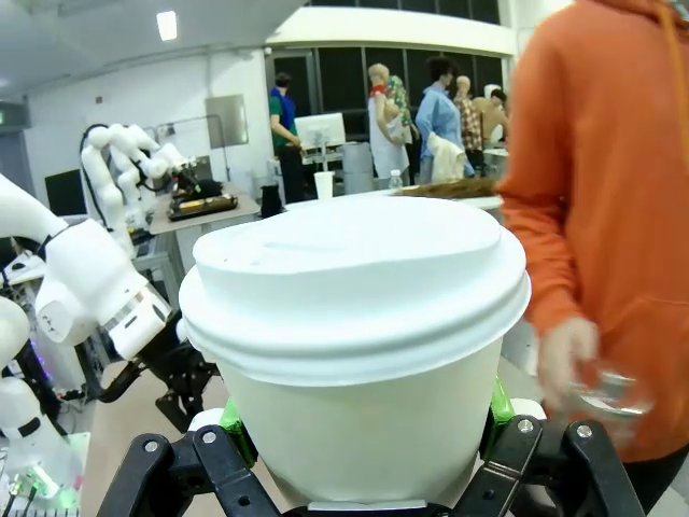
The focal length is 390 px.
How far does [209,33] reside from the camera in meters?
4.366

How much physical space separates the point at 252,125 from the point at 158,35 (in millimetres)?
2308

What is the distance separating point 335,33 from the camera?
18.487ft

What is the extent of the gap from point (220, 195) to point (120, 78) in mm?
4536

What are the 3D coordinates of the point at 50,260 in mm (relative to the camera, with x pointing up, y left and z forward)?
(9, 366, 393)

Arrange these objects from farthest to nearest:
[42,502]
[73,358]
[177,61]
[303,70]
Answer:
[303,70] > [177,61] > [73,358] > [42,502]

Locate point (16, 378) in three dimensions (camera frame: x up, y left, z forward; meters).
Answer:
(-0.219, 0.646, 0.556)

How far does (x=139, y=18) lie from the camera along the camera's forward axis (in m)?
2.985

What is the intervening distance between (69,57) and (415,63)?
5.523 metres

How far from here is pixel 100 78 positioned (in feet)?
15.362

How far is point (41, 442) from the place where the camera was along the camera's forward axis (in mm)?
562

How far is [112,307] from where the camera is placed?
416 mm

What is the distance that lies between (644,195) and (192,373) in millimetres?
573

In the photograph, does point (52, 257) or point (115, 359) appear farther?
point (115, 359)

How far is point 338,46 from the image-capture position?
5881mm

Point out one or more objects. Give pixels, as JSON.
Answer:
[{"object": "cup", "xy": [362, 322]}]

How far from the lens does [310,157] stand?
5005 mm

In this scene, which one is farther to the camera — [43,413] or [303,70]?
[303,70]
